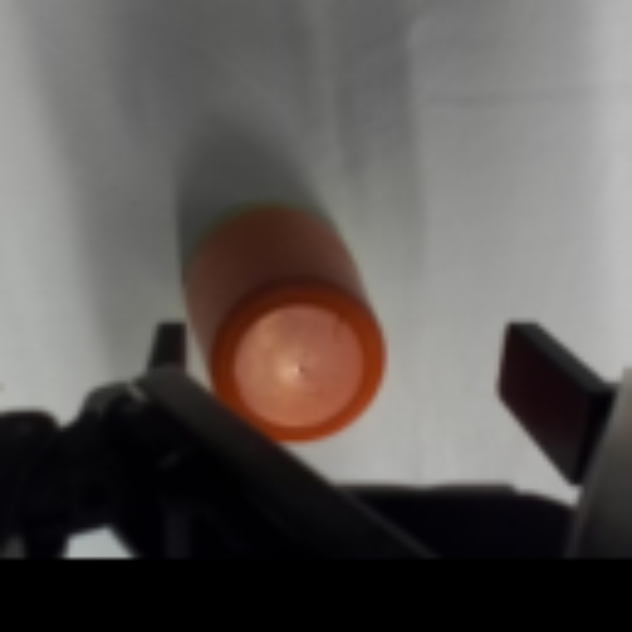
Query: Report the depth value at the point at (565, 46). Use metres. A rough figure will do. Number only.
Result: 0.27
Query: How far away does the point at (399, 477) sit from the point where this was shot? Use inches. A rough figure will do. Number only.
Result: 13
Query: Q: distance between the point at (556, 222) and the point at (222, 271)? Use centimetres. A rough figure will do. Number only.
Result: 17
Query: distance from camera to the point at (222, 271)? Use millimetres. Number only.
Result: 221
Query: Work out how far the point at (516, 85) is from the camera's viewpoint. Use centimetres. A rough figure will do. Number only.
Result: 27
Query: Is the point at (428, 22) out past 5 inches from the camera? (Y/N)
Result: Y.
